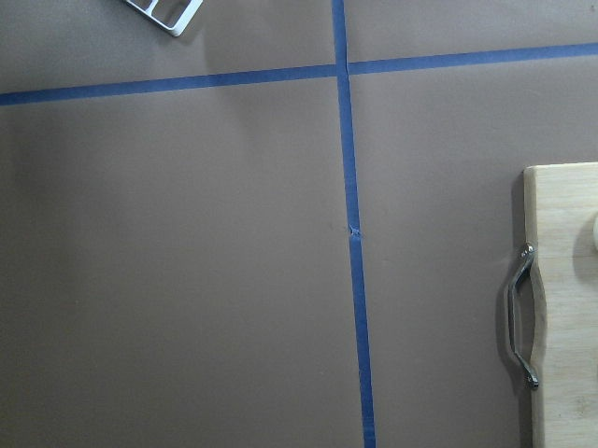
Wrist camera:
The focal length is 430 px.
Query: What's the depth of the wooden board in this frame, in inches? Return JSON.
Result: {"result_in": 13.4}
